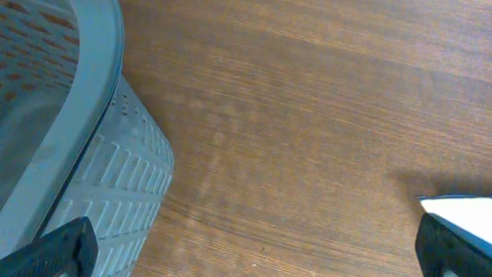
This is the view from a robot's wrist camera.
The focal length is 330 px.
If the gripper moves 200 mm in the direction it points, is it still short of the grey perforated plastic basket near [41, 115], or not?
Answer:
yes
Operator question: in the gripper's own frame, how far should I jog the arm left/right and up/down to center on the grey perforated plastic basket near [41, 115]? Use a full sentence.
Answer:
To line the gripper up with the grey perforated plastic basket near [41, 115] in its own frame, it should move 276 mm left and 106 mm down.
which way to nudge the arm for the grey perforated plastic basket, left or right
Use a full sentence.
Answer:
Relative to the gripper, the grey perforated plastic basket is on the left.
